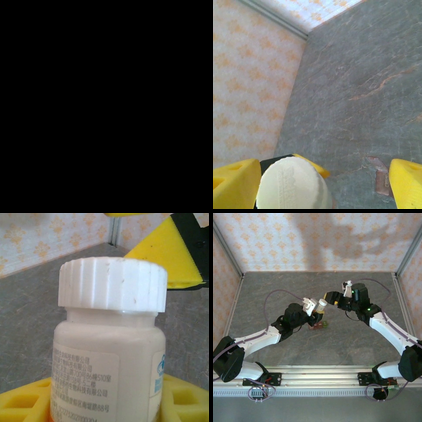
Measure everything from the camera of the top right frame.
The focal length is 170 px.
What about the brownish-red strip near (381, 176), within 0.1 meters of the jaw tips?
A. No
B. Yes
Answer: A. No
